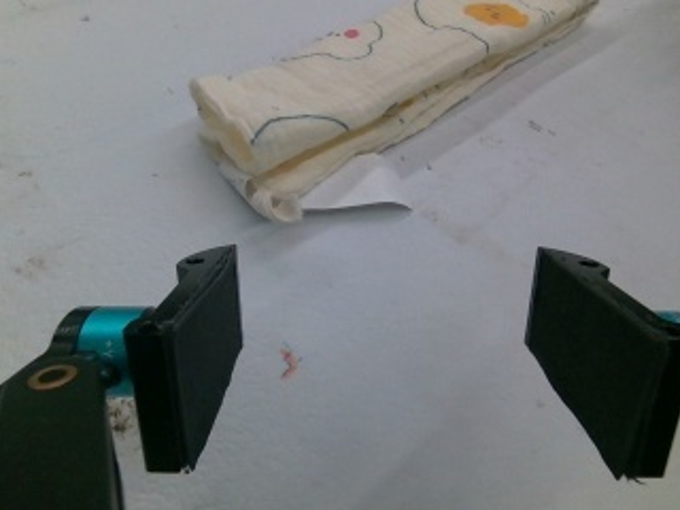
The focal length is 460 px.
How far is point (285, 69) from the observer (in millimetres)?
224

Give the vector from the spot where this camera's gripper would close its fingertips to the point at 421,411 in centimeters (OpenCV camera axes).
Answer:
(1.8, 4.5, 4.0)

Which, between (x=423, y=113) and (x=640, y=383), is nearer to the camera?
(x=640, y=383)

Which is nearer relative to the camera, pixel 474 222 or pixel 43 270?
pixel 43 270

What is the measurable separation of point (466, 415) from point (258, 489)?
0.071 m

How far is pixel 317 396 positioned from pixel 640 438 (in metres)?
0.102

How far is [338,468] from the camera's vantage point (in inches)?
5.56

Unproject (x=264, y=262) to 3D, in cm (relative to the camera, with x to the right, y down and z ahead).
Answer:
(-3.0, 0.3, 18.6)

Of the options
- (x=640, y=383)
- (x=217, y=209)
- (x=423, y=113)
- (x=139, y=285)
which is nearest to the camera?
(x=640, y=383)

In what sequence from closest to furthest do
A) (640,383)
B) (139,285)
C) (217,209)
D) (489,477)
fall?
(640,383) → (489,477) → (139,285) → (217,209)

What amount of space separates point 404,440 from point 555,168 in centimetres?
16.0

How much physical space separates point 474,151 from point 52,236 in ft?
0.650

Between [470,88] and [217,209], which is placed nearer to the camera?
[217,209]

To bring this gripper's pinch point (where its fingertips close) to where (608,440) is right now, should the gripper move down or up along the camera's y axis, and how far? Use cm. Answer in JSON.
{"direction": "down", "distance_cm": 2.4}

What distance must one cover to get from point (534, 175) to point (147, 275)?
0.185 meters

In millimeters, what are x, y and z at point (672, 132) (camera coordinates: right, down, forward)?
(188, -69, 259)

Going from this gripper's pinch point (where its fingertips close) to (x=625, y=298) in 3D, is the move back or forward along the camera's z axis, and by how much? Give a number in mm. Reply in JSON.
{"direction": "back", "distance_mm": 34}

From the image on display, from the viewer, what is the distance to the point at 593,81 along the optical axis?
28.5cm

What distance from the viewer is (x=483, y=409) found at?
15.5 centimetres

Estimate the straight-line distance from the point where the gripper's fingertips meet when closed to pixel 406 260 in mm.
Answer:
80

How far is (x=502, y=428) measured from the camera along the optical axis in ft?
0.499

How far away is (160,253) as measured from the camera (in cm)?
18.5

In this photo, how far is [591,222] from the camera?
0.212m

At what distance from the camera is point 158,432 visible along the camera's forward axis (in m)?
0.073

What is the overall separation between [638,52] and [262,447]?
34.6cm

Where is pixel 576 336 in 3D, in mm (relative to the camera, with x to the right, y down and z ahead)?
(45, 15, 87)

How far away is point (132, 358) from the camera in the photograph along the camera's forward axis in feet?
0.232
